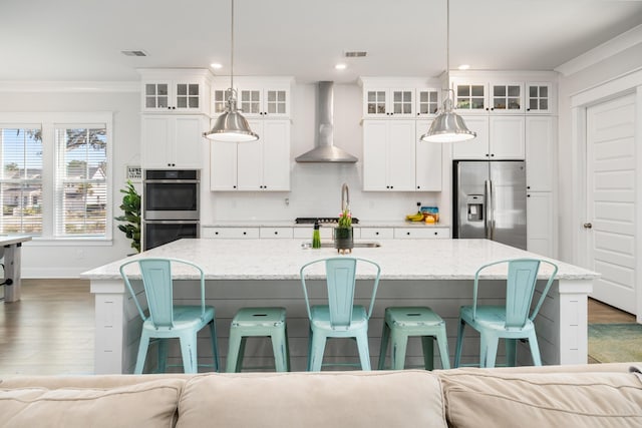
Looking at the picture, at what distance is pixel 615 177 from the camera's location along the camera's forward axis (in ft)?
13.6

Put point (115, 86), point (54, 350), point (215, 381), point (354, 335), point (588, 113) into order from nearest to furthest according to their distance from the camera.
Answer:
1. point (215, 381)
2. point (354, 335)
3. point (54, 350)
4. point (588, 113)
5. point (115, 86)

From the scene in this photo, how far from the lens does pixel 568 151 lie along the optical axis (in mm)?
4758

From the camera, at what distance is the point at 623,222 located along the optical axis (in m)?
4.04

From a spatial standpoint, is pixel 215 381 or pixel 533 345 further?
pixel 533 345

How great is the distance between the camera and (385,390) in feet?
3.06

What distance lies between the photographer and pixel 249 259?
2355mm

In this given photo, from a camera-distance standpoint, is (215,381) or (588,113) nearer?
(215,381)

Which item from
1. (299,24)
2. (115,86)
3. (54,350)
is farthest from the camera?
(115,86)

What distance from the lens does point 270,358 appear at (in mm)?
2383

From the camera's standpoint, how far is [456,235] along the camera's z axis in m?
4.82

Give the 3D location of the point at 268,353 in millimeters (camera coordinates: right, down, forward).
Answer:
(-328, 867, 2377)

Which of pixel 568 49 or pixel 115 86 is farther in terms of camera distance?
pixel 115 86

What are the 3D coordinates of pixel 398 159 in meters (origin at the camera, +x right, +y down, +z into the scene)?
(1.04, -0.72, 5.10)

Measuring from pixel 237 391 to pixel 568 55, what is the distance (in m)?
5.10

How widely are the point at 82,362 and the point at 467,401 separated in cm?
288

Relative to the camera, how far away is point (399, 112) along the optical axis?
511 cm

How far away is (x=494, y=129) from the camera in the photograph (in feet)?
16.1

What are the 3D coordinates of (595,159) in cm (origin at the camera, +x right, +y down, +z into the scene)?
(318, -63, 443)

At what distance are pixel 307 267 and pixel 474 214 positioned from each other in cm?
334

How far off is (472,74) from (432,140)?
102 inches

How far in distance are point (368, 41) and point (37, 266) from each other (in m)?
5.55

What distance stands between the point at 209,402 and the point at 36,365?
2.66 metres
